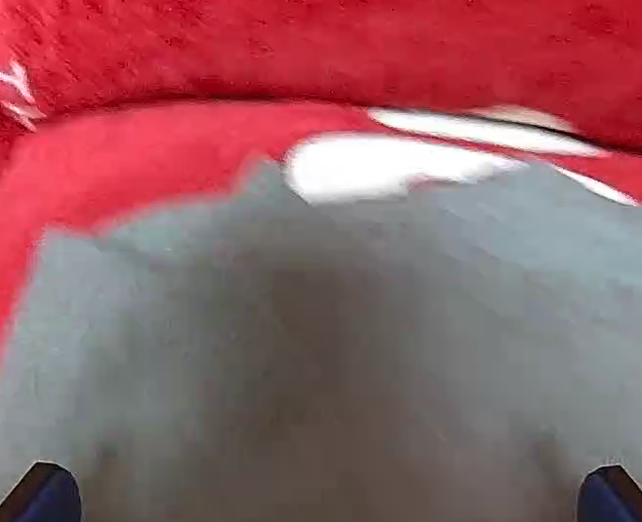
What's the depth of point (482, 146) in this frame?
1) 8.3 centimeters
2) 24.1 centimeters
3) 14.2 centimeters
2)
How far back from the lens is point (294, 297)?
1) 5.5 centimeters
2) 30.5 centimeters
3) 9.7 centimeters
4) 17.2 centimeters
4)
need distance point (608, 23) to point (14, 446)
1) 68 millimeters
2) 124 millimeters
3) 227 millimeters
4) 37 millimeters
3)
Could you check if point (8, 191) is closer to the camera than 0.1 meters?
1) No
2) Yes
1)
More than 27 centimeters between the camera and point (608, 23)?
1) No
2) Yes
1)
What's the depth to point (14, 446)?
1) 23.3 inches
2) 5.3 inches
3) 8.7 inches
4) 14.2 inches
2)
